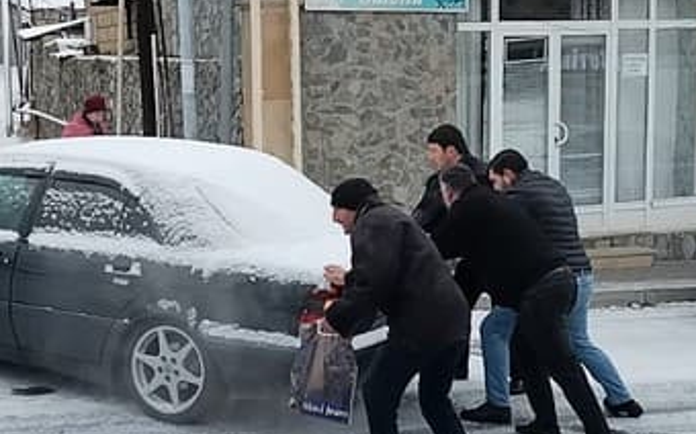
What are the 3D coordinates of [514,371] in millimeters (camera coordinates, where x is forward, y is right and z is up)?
(8362, 1000, -930)

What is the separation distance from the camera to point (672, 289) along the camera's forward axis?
41.9 ft

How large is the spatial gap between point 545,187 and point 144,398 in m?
2.53

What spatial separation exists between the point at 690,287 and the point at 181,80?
551 centimetres

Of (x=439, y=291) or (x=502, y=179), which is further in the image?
(x=502, y=179)

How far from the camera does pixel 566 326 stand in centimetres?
748

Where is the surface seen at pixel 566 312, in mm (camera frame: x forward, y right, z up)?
(7332, 1142, -501)

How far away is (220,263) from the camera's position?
738 cm

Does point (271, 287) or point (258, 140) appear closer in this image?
point (271, 287)

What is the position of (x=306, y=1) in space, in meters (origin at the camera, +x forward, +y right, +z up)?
(12.62, -0.38, 1.95)

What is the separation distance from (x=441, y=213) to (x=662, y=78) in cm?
724

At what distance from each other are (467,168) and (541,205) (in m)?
0.64

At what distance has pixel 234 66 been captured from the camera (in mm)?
13809

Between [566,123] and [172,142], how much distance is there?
645 centimetres

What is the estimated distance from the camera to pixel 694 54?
14696 mm

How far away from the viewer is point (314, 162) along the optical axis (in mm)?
12858

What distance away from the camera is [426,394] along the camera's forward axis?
636 cm

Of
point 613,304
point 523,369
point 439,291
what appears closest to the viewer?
point 439,291

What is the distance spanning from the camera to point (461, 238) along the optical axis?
23.7 ft

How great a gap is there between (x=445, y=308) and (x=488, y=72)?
25.6ft

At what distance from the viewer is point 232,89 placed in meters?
13.9

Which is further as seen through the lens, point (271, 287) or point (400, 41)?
point (400, 41)

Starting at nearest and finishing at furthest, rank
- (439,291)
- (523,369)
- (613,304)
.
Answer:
(439,291)
(523,369)
(613,304)
